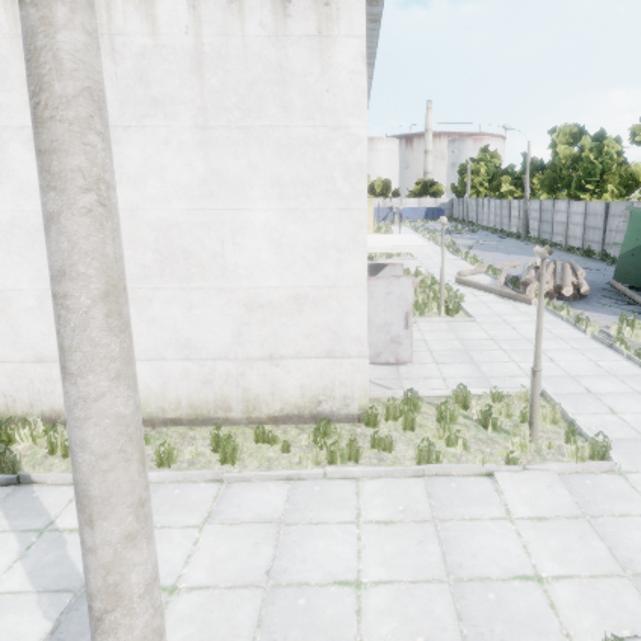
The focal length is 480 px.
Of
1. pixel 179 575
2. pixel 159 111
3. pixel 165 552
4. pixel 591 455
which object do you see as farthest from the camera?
pixel 159 111

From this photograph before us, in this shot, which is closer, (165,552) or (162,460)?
(165,552)

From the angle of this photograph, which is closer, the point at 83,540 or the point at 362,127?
the point at 83,540

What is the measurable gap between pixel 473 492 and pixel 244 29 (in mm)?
7909

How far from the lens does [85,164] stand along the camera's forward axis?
283 cm

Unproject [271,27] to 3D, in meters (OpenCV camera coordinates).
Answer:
(-0.76, -4.69, 7.55)

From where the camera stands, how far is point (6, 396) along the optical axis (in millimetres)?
9501

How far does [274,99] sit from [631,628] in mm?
8283

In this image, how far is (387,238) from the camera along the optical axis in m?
12.8

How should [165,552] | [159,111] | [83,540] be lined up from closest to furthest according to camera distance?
[83,540] < [165,552] < [159,111]

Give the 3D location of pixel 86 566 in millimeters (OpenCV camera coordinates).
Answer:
(-1472, 1561, 3417)

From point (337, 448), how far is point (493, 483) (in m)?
2.47

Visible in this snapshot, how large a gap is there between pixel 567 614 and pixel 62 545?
5.85m

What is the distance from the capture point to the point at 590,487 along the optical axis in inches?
269

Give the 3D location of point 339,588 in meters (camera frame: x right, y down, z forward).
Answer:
(0.24, 2.88, 5.46)

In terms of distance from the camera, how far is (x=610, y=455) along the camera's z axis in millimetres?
7316

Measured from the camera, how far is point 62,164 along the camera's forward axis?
2791mm

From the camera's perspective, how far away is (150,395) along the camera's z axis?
30.5 feet

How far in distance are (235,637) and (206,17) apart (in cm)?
833

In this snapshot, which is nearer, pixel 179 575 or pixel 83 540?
pixel 83 540

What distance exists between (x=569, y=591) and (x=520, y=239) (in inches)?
1662

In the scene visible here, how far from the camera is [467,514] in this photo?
254 inches

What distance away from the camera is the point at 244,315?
8797mm
